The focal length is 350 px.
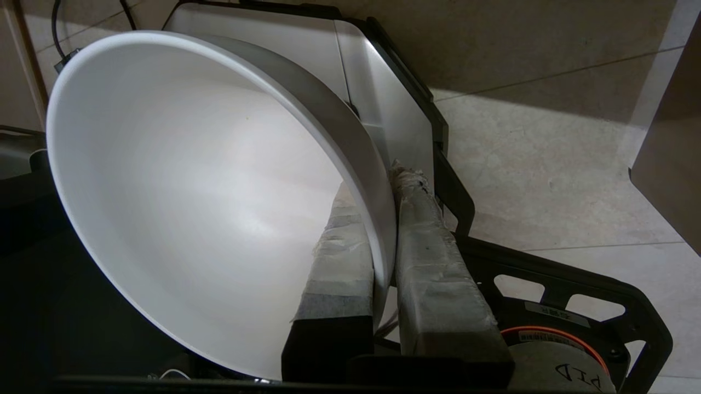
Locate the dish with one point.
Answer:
(192,192)

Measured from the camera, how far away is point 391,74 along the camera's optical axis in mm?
404

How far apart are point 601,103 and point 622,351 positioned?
1.492 ft

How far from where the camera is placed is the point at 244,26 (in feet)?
1.38

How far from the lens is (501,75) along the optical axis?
0.58 m

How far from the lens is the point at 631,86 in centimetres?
53.0

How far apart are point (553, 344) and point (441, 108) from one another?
48.0 centimetres

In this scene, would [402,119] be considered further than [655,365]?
Yes

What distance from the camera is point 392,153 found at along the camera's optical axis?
0.44 m

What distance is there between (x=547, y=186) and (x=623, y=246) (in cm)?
17.8

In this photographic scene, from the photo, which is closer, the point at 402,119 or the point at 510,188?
the point at 402,119

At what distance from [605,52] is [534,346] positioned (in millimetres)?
507

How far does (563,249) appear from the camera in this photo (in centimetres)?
66.9

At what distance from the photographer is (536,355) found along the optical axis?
0.718ft

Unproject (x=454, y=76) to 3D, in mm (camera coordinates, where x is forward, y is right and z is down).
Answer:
(602, 173, -209)

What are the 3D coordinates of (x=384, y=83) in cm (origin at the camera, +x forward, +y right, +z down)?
(40.8, 3.6, -13.4)

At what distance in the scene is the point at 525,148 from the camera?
615mm

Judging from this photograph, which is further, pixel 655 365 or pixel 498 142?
pixel 498 142
